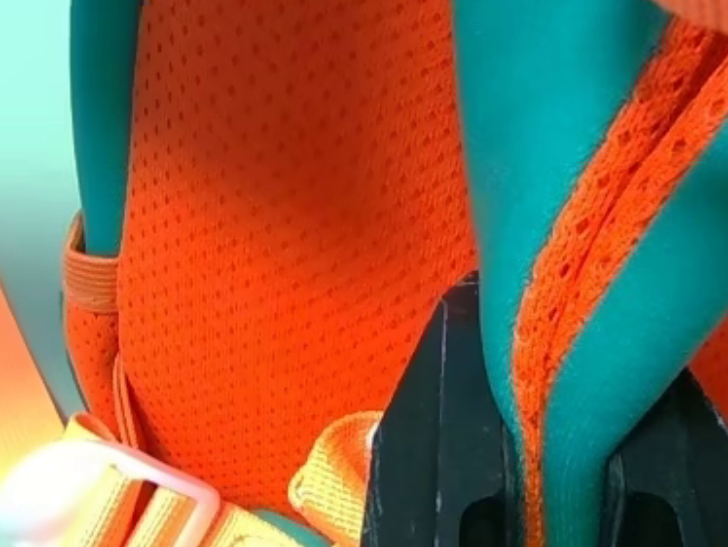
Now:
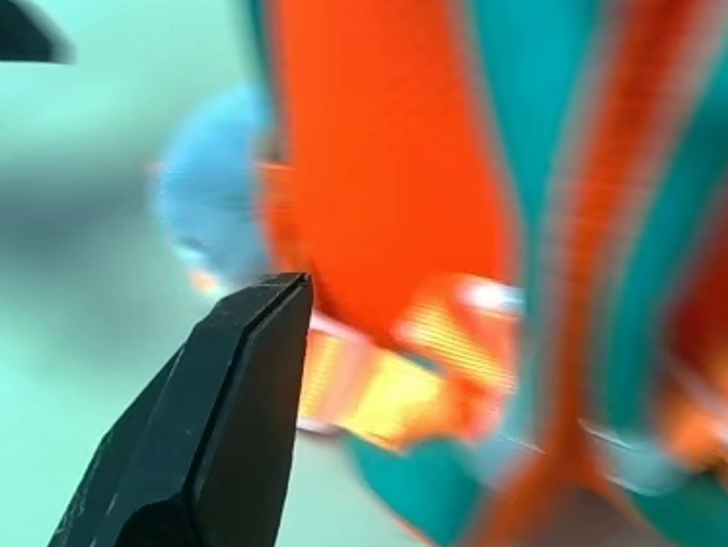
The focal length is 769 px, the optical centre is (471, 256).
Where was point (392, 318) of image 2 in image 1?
[281, 462]
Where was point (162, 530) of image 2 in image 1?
on the gripper
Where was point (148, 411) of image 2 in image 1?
on the gripper
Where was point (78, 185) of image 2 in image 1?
out of view
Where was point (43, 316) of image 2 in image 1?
out of view
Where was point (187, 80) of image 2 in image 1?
out of view
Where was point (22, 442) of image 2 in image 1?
out of view
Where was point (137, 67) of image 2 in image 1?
out of view
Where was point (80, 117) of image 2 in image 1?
out of view
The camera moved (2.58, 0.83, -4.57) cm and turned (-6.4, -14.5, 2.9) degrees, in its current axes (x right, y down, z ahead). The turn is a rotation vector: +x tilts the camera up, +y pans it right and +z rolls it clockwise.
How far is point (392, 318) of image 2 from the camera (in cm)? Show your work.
Match in image 1: (281, 462)
Lens distortion: small
Without the rotation = (281, 462) rotated by (6.4, 14.5, -2.9) degrees = (489, 372)
Parallax in x = 489 − 392 = 97 px
Pixels from centre = 489 − 471 = 18 px
Depth = (focal length × move right − pixels from centre × move ahead) / parallax = (769 × 2.58 − 18 × (-4.57)) / 97 = (1984.02 − (-82.26)) / 97 = 2066.28 / 97 = 21.3 cm
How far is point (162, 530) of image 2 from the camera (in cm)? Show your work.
Match in image 1: it moves with the camera, so can't triangulate
Depth by eye ≈ 7.5 cm
